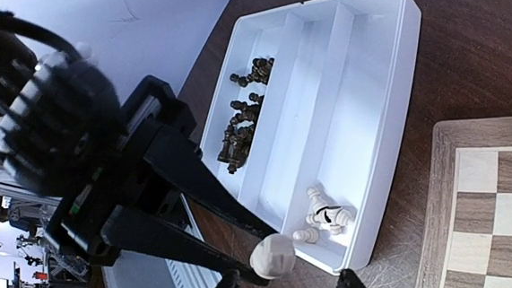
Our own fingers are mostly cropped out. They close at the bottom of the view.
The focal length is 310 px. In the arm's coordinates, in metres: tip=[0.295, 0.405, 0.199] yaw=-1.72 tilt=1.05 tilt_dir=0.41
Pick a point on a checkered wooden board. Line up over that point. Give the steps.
Checkered wooden board: at (506, 254)
Spot straight below the gripper: (431, 253)
Offset right in the picture ≈ 0.057 m
Offset up in the picture ≈ -0.009 m
Picture right, in the arm's axes = (cos(yaw), sin(yaw)) = (cos(-1.72), sin(-1.72)) = (-0.149, -0.989)
Picture up, in the arm's axes = (-sin(yaw), cos(yaw)) = (0.989, -0.149)
Move = offset right · picture right + offset up · picture up = 0.057 · (-0.149, -0.989) + (-0.009) · (0.989, -0.149) = (-0.017, -0.055) m
New position = tip + move = (0.295, 0.405) + (-0.017, -0.055) = (0.278, 0.350) m
Length of the move = √((-0.017)² + (-0.055)²) = 0.058 m
Lined up before the move (within 0.02 m)? 0.058 ≥ 0.02, so no
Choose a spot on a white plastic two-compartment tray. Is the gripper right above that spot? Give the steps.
White plastic two-compartment tray: at (328, 135)
Spot straight below the gripper: (431, 253)
Offset right in the picture ≈ -0.101 m
Offset up in the picture ≈ 0.128 m
Picture right, in the arm's axes = (cos(yaw), sin(yaw)) = (cos(-1.72), sin(-1.72)) = (-0.149, -0.989)
Picture up, in the arm's axes = (-sin(yaw), cos(yaw)) = (0.989, -0.149)
Move = offset right · picture right + offset up · picture up = -0.101 · (-0.149, -0.989) + 0.128 · (0.989, -0.149) = (0.142, 0.081) m
New position = tip + move = (0.295, 0.405) + (0.142, 0.081) = (0.437, 0.486) m
Length of the move = √(0.142² + 0.081²) = 0.163 m
Lined up (within 0.02 m)? 0.163 ≥ 0.02, so no
